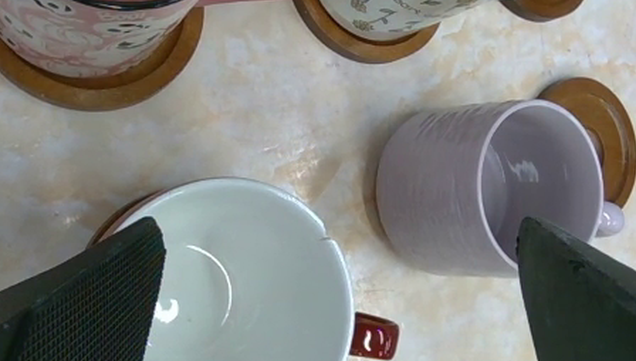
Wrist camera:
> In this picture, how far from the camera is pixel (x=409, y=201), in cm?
It's roughly 34 cm from the lens.
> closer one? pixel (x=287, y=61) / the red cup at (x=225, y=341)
It's the red cup at (x=225, y=341).
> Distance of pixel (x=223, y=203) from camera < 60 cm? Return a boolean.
true
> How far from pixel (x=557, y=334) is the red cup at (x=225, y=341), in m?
Roughly 0.21 m in a straight line.
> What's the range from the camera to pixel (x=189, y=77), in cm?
Looks like 33 cm.
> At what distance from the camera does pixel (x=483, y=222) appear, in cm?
The camera is 29 cm from pixel (x=483, y=222).
